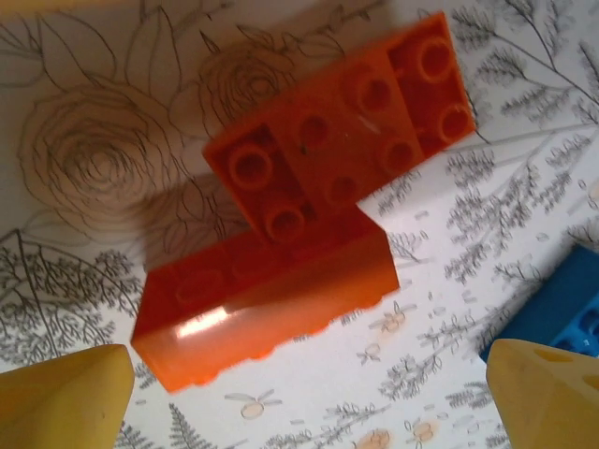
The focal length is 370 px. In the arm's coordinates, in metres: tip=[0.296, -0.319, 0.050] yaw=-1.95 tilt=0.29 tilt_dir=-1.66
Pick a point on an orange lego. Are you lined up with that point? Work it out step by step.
Orange lego: pixel (219, 308)
Where the gripper would land: (282, 294)
Gap right in the picture ≈ -0.020 m
Gap up in the picture ≈ 0.019 m, after correcting for the viewing angle (in raw pixels, the point is below the landing spot)
Picture right, in the arm's axes = (cos(yaw), sin(yaw)) = (cos(-1.95), sin(-1.95)) = (-0.370, -0.929)
Picture up, in the arm's axes = (-sin(yaw), cos(yaw)) = (0.929, -0.370)
Move = gap right × picture right + gap up × picture up = -0.020 × (-0.370, -0.929) + 0.019 × (0.929, -0.370) = (0.025, 0.012) m
New position = tip + move = (0.296, -0.319) + (0.025, 0.012) = (0.321, -0.307) m
Length of the move = √(0.025² + 0.012²) = 0.028 m
Lined up (within 0.02 m)? 0.028 ≥ 0.02, so no
